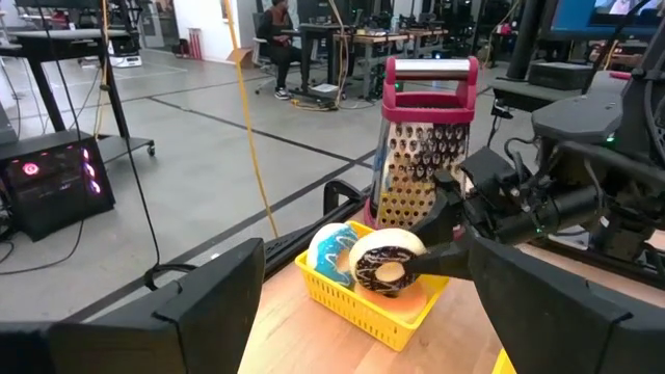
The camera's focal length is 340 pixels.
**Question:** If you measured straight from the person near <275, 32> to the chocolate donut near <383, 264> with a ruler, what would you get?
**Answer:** 4.659 meters

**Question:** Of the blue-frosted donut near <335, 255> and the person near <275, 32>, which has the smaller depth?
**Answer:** The blue-frosted donut

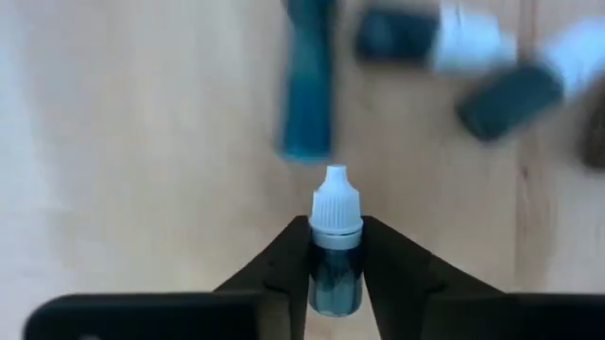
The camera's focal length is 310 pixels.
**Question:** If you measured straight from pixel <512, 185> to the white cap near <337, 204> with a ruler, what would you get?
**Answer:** 0.066 meters

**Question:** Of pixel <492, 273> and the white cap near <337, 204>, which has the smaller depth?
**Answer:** The white cap near <337, 204>

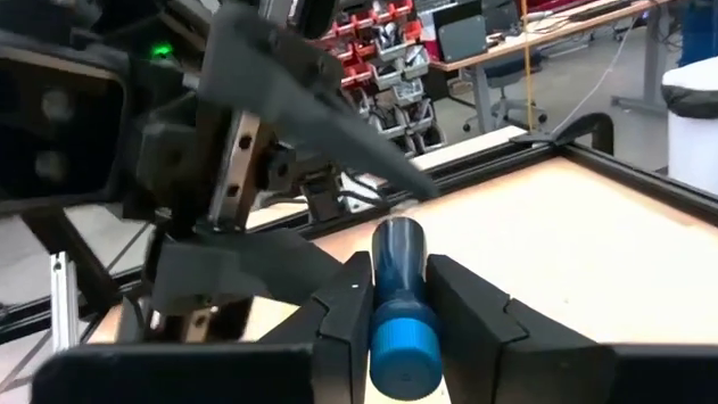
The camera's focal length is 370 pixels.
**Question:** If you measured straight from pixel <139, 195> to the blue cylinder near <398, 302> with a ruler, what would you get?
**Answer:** 0.102 meters

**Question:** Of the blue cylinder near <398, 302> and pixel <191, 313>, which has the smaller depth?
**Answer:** The blue cylinder near <398, 302>

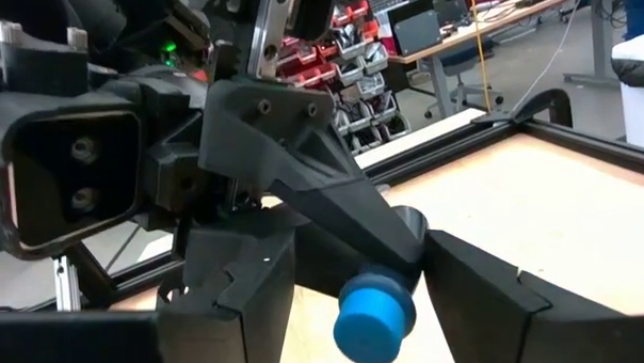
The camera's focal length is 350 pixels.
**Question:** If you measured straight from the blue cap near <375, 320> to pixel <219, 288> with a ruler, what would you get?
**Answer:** 0.038 meters

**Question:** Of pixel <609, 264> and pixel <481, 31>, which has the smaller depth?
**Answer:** Pixel <609, 264>

